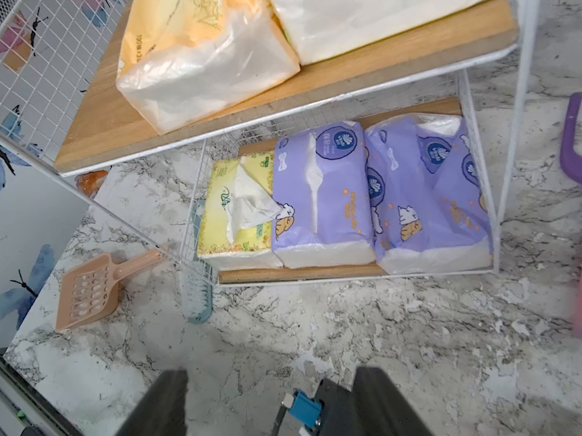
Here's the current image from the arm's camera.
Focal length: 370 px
> Which is closest to the camera between the surface at [512, 361] and the shelf at [95, 132]?
the shelf at [95, 132]
> How far back from the lens is the surface at [270, 381]?
39.1 cm
> Can you tell if the surface at [247, 378] is more than 60 cm away from the camera? (Y/N)
N
> The surface at [123, 336] and the surface at [376, 252]: which one is nearer to the camera?
the surface at [376, 252]
> Estimate the distance between the camera and the surface at [381, 238].
34.7 cm
